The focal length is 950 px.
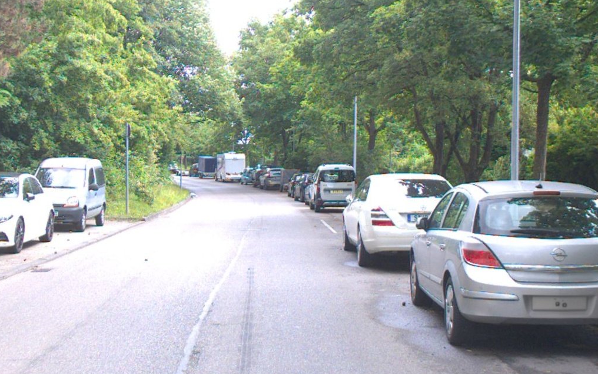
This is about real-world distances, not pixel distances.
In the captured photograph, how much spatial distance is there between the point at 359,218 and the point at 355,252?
1912mm

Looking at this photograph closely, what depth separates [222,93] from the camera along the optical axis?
64.9 meters

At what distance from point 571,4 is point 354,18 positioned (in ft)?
35.0

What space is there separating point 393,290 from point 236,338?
4.29 meters

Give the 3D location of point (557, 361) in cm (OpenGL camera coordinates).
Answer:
(210, -136, -792)

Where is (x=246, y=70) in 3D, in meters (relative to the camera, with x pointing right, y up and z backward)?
(-4.34, 9.10, -77.71)

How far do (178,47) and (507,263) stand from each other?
56.5m

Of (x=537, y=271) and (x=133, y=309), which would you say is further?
(x=133, y=309)

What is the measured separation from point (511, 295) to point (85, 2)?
26.4 m

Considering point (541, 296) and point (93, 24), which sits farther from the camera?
point (93, 24)

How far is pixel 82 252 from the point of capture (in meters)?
18.2

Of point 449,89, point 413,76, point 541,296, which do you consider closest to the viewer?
point 541,296

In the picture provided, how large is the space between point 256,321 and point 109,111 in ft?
79.0

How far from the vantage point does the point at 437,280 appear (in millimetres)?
9992

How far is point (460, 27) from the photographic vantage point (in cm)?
2090

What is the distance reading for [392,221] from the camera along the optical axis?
1528cm

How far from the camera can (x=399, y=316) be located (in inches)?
411

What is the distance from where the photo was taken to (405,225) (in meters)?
15.2

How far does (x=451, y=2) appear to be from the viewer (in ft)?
65.7

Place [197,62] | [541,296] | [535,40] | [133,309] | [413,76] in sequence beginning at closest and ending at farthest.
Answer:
[541,296], [133,309], [535,40], [413,76], [197,62]

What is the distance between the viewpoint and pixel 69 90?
31.1 m

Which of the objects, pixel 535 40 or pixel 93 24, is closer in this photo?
pixel 535 40

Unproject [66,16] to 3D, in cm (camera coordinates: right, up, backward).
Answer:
(-783, 545, -3148)
